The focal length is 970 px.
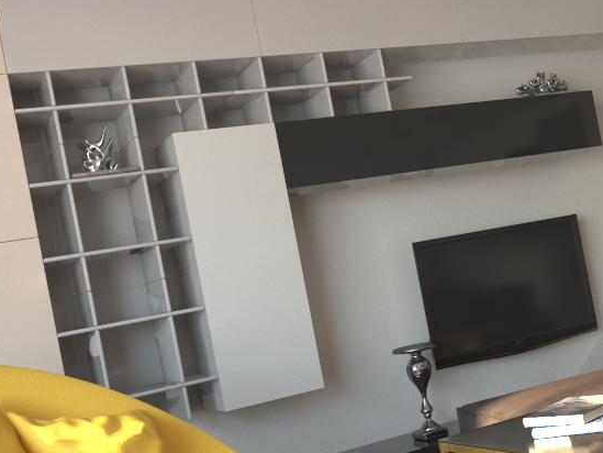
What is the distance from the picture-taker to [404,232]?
5.26 m

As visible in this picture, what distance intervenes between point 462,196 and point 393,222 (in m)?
0.47

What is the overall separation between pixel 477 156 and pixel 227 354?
1.69 meters

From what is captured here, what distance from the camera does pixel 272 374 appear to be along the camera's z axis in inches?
177

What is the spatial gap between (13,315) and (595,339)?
10.8ft

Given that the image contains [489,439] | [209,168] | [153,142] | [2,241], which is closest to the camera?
[489,439]

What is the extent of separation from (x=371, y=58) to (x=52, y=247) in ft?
5.97

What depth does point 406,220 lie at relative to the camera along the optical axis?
5277 mm

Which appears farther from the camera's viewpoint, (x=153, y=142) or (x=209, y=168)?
(x=153, y=142)

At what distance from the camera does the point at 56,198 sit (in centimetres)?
463

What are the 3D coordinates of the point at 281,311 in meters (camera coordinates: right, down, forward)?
(-0.09, 0.40, 4.56)

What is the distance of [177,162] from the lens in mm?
4488

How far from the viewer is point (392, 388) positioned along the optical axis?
16.8 feet

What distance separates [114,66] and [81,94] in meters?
0.37

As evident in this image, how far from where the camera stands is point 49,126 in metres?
4.47

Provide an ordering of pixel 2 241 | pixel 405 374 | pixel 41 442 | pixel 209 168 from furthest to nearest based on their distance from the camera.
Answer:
pixel 405 374 → pixel 209 168 → pixel 2 241 → pixel 41 442

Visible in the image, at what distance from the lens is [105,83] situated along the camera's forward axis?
15.5 feet

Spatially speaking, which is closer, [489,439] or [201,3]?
[489,439]

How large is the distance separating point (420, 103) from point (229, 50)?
1263 mm

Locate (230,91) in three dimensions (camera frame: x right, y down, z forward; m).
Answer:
(-0.32, -0.62, 4.61)

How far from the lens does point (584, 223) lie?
5698 mm

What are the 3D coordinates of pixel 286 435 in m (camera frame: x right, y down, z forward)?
(-0.08, 1.06, 4.89)

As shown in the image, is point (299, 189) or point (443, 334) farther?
point (443, 334)
